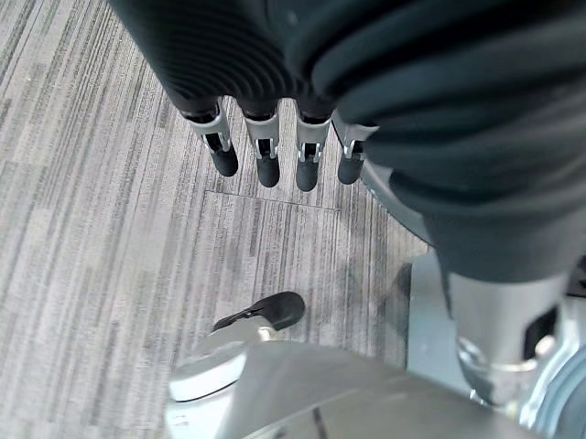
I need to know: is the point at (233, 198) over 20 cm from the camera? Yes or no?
Yes

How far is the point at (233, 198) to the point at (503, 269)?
55.6 cm

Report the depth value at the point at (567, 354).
30.6 cm

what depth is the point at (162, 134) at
58.9 cm

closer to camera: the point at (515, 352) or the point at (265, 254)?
The point at (515, 352)

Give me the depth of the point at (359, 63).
5.3 cm

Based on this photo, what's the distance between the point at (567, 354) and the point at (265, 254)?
45.3 cm

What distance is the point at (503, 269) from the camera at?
6.4 cm

